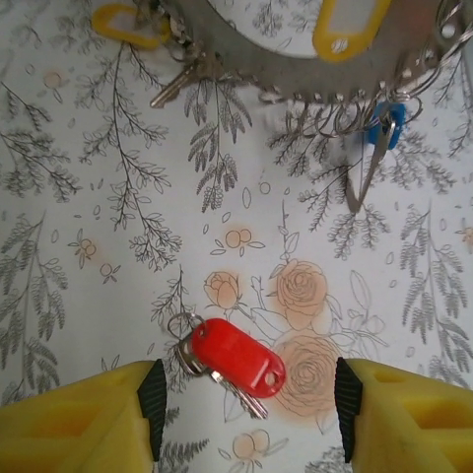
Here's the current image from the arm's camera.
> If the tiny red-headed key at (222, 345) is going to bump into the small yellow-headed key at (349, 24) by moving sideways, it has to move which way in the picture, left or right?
Right
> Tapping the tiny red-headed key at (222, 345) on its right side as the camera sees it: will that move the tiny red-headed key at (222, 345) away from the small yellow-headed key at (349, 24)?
Yes
